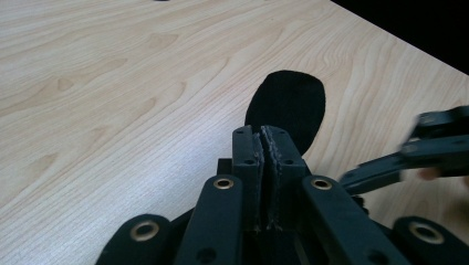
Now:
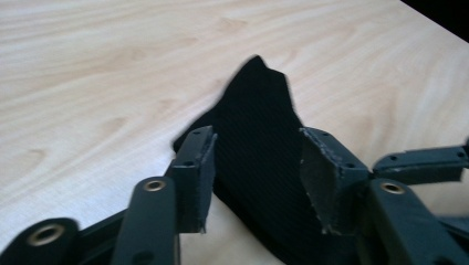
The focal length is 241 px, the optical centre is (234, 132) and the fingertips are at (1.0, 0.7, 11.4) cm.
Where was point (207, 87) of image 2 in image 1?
[142, 107]
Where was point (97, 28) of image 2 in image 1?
[13, 61]
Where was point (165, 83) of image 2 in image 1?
[97, 110]
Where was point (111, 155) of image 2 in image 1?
[42, 195]
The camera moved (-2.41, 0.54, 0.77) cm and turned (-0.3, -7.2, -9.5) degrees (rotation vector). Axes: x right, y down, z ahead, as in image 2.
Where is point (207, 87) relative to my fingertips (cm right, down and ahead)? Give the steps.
In image 1: (142, 107)
Lens distortion: small
With the camera's turn undone = (142, 107) rotated by (0.3, 7.2, 9.5) degrees = (180, 95)
Parallax in x = 180 - 207 = -27 px
Pixels from centre = 180 - 234 = -54 px
Depth = (focal length × move right - pixels from centre × move ahead) / parallax = (241 × (-2.41) - (-54) × 0.77) / (-27) = (-580.81 - (-41.58)) / (-27) = -539.23 / (-27) = 20.0 cm
Right of the camera = (x - centre x) × depth / focal length = (207 - 234) × 20.0 / 241 = -2.2 cm
Down from the camera = (y - centre y) × depth / focal length = (87 - 132) × 20.0 / 241 = -3.7 cm
Offset = (right, down, depth) - fingertips = (-2.2, -3.7, 20.0) - (1.0, 0.7, 11.4) = (-3.2, -4.4, 8.6) cm
Would the fingertips close on that exact spot? no
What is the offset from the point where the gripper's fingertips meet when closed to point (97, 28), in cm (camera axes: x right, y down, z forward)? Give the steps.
In image 1: (13, 61)
Lens distortion: small
With the camera's turn undone = (13, 61) rotated by (0.3, 7.2, 9.5) degrees = (76, 36)
Parallax in x = 76 - 97 = -21 px
Pixels from centre = 76 - 234 = -158 px
Depth = (focal length × move right - pixels from centre × move ahead) / parallax = (241 × (-2.41) - (-158) × 0.77) / (-21) = (-580.81 - (-121.66)) / (-21) = -459.15 / (-21) = 21.9 cm
Right of the camera ≈ -12.6 cm
Down from the camera ≈ -9.6 cm
Offset = (right, down, depth) - fingertips = (-12.6, -9.6, 21.9) - (1.0, 0.7, 11.4) = (-13.6, -10.3, 10.5) cm
Would the fingertips close on that exact spot? no
